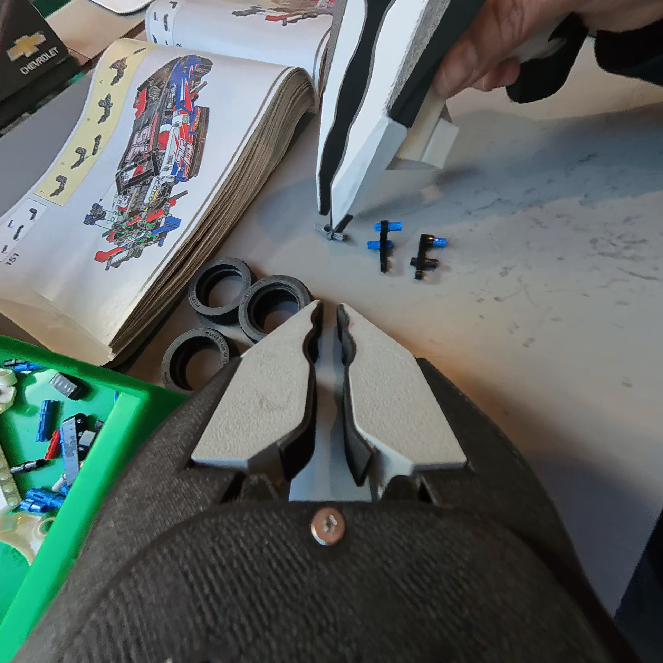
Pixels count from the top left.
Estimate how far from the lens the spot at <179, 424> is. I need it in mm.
72
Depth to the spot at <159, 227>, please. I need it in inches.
7.3
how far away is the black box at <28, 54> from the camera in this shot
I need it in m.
0.302
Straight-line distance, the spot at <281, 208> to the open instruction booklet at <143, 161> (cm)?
11.4
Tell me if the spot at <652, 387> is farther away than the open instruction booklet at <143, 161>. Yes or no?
no
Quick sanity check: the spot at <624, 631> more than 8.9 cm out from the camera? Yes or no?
yes
